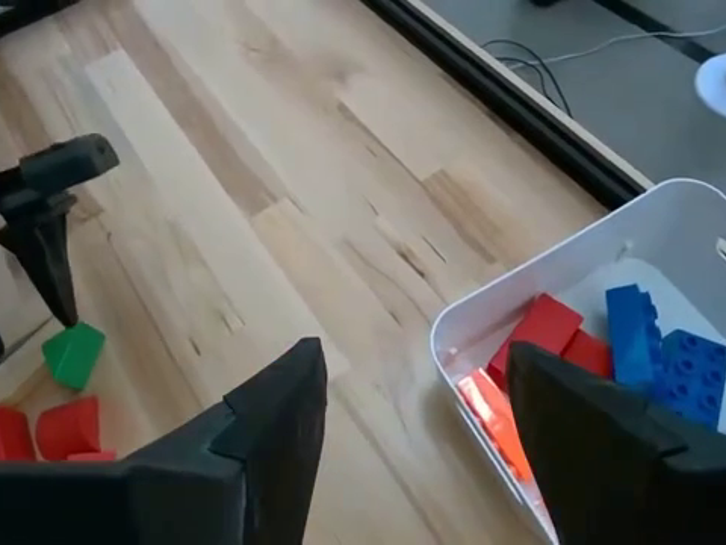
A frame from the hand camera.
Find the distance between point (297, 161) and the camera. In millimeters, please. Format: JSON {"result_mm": 420}
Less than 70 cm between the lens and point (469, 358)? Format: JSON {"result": true}
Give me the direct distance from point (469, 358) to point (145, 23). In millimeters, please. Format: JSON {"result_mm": 479}
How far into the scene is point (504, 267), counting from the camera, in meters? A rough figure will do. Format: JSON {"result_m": 0.36}
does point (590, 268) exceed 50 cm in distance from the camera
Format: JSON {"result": false}
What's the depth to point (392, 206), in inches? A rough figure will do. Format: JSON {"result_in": 15}
